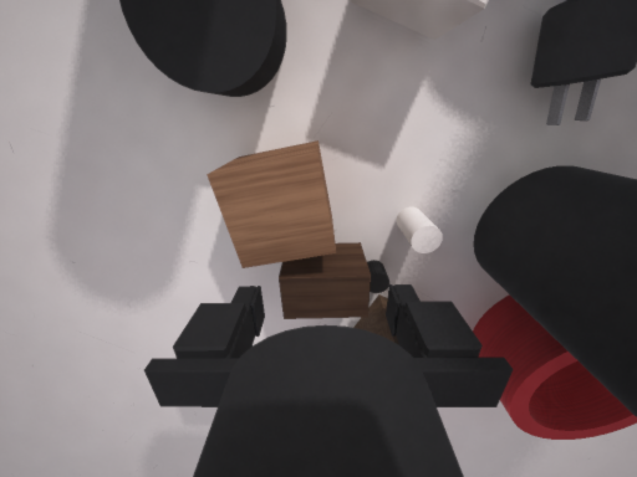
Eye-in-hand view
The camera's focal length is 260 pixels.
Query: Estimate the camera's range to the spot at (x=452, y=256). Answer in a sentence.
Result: The spot at (x=452, y=256) is at a depth of 16.8 cm.
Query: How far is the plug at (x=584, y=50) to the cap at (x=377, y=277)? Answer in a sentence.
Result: The distance from the plug at (x=584, y=50) to the cap at (x=377, y=277) is 13.0 cm.
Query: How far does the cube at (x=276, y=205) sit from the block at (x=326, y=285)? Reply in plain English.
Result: Straight-line distance, the block at (x=326, y=285) to the cube at (x=276, y=205): 5.1 cm.
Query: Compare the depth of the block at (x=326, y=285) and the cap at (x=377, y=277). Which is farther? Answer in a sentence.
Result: Between the block at (x=326, y=285) and the cap at (x=377, y=277), the object deeper in the scene is the cap.
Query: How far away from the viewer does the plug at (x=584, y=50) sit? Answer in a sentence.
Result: The plug at (x=584, y=50) has a depth from the camera of 9.9 cm.
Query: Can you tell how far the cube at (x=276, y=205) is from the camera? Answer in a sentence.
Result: In this image, the depth of the cube at (x=276, y=205) is roughly 10.7 cm.
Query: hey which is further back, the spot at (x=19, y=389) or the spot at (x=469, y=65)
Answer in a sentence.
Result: Comparing how far the spot at (x=19, y=389) and the spot at (x=469, y=65) are from the camera, the farther is the spot at (x=19, y=389).
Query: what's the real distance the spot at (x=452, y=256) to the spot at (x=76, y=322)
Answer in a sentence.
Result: The spot at (x=76, y=322) lies at a distance from the spot at (x=452, y=256) of about 27.7 cm.
